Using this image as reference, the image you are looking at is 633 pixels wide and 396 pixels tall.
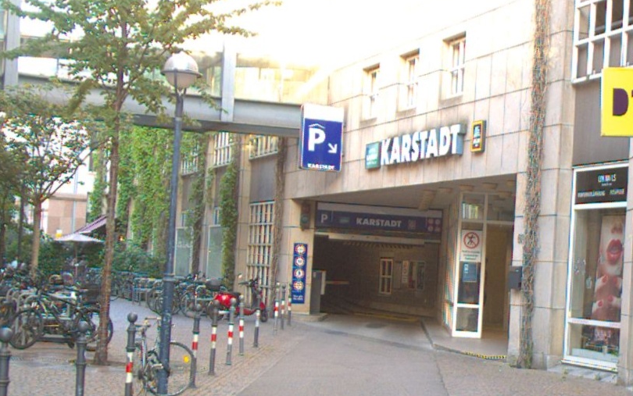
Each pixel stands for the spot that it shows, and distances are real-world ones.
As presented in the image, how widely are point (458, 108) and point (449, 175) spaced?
1281 millimetres

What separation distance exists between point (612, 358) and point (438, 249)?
18.6 m

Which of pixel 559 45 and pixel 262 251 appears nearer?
pixel 559 45

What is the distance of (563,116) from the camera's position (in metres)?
21.0

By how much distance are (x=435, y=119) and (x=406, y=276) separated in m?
14.9

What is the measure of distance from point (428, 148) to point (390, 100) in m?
3.08

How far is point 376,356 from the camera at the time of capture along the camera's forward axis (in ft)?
75.5

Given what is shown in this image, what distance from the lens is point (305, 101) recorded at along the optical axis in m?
32.9

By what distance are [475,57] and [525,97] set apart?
8.21 ft

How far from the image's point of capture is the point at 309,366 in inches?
807

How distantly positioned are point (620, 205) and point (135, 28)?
783 cm

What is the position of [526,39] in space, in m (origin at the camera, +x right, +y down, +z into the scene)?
(3.73, -2.69, 22.37)

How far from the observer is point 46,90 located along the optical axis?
2716cm

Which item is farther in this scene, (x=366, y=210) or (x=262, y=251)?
(x=262, y=251)

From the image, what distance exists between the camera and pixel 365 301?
145 feet

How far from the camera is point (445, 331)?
96.5ft

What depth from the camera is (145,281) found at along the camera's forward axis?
4396cm

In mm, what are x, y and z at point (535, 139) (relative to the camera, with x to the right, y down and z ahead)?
(3749, -965, 21456)

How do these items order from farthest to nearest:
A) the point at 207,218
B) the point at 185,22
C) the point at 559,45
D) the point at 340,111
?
the point at 207,218, the point at 340,111, the point at 559,45, the point at 185,22

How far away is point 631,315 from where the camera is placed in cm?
1798

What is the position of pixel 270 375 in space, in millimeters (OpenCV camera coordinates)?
(-690, 2545, 19063)

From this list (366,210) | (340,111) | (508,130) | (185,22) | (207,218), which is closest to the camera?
(185,22)
